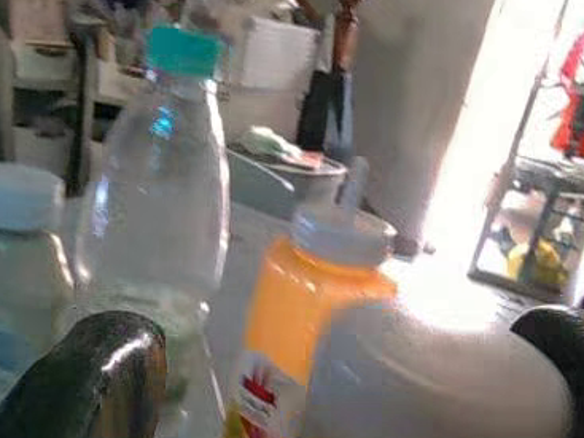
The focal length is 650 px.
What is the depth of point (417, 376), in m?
0.067
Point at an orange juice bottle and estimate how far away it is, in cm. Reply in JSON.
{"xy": [317, 269], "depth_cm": 22.0}
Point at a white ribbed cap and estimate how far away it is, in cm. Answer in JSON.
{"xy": [352, 238], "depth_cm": 21.6}
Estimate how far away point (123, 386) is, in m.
0.079
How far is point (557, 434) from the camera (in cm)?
7.1
